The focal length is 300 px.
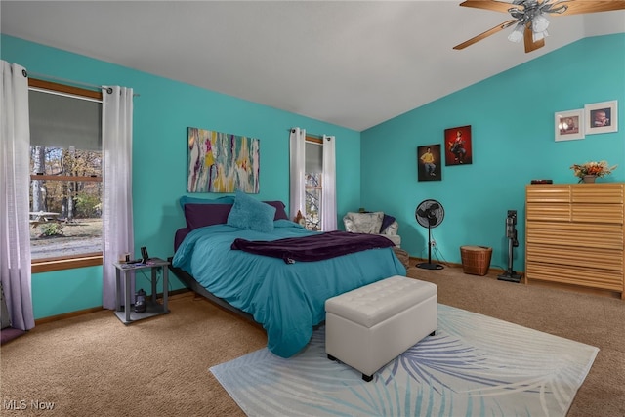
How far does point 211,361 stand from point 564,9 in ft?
11.9

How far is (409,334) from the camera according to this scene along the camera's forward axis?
6.63ft

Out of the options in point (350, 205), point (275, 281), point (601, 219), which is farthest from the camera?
point (350, 205)

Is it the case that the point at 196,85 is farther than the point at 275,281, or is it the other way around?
the point at 196,85

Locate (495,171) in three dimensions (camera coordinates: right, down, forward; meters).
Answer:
(2.74, -0.56, 4.43)

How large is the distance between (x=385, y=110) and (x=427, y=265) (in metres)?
2.73

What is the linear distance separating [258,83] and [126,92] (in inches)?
58.3

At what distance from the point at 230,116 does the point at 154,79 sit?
3.19 feet

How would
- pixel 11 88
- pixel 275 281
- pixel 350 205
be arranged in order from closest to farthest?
1. pixel 275 281
2. pixel 11 88
3. pixel 350 205

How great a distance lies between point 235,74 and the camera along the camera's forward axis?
3502mm

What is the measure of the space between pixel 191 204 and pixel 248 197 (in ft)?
2.08

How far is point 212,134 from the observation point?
148 inches

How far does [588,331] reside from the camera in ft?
8.01

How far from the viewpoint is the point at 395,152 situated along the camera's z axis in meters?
5.54

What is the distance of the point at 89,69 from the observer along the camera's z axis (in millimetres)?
2891

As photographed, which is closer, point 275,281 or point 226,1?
point 275,281

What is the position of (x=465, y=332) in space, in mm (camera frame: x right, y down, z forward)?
(1250, 1015, 2416)

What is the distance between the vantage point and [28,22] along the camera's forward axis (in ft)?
7.83

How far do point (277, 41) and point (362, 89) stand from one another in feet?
5.61

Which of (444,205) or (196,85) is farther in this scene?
(444,205)

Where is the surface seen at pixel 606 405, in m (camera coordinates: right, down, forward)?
(1.55, 1.04, 1.56)

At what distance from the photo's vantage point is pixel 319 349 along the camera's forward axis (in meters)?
2.16

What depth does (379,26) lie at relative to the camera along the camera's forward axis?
2994 millimetres
